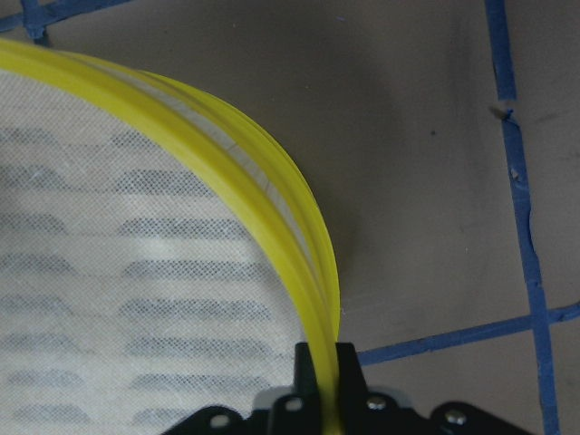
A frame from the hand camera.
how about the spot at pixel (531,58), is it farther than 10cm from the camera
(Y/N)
Y.
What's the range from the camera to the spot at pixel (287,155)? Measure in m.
0.238m.
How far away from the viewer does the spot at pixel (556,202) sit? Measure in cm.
24.3cm.
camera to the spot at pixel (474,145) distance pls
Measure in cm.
23.7cm.
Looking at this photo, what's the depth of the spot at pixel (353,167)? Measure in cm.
24.0cm.
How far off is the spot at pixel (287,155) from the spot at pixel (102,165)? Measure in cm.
11.3cm.
